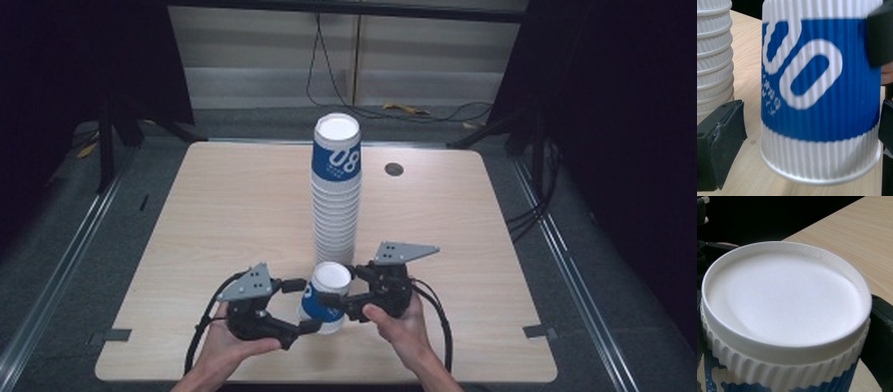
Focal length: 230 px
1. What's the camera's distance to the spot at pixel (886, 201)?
About 19.8 inches.
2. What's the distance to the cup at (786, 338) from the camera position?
That's 2.4 inches.
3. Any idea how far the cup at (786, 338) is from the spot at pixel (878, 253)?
I'd say 13.5 inches.
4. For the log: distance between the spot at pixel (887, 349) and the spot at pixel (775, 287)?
~1.7 inches
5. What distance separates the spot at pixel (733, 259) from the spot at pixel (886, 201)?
It comes to 19.8 inches.
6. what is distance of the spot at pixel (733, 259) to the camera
Roughly 3.1 inches.
